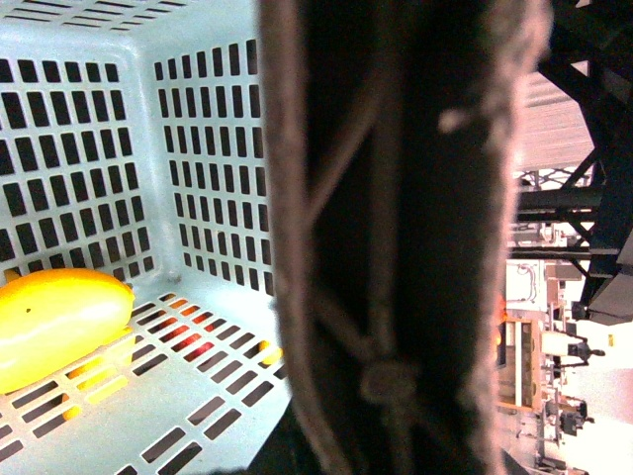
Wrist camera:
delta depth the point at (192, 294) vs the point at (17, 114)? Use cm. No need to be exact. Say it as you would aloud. Eight centimetres.
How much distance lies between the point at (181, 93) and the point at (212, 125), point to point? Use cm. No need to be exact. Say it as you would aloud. Three centimetres.
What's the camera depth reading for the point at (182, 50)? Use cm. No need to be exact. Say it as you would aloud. Twenty-six centimetres.
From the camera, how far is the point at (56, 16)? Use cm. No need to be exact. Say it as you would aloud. Twenty-two centimetres.
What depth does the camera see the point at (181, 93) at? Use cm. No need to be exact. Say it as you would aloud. Twenty-seven centimetres.
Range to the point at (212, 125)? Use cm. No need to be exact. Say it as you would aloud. Twenty-seven centimetres.
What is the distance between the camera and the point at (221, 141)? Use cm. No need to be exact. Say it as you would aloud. Twenty-seven centimetres.
